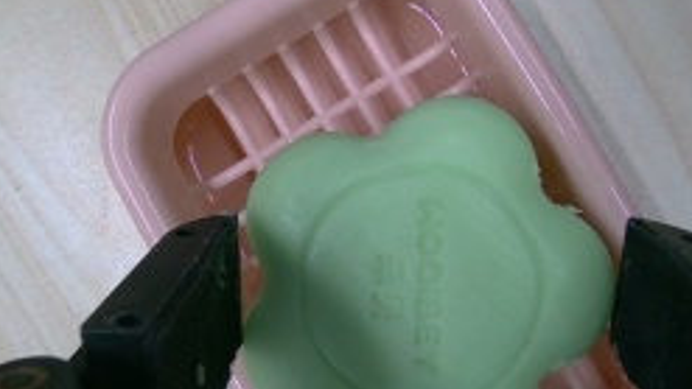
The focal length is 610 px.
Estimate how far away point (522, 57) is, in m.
0.12
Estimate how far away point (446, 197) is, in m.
0.10
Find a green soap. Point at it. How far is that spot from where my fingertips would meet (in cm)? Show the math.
Where the fingertips would meet: pixel (417, 245), depth ~ 11.2 cm
Green soap: pixel (438, 295), depth ~ 9.6 cm
Forward = object depth - fingertip depth = 9.6 - 11.2 = -1.6 cm
Right of the fingertips ~ 0.2 cm
Down from the fingertips ~ 0.7 cm
Total distance = sqrt(forward**2 + right**2 + down**2) = sqrt((-1.6)**2 + 0.2**2 + 0.7**2) = 1.8 cm
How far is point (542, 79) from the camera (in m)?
0.12
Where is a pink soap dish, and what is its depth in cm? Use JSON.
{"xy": [376, 29], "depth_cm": 12.9}
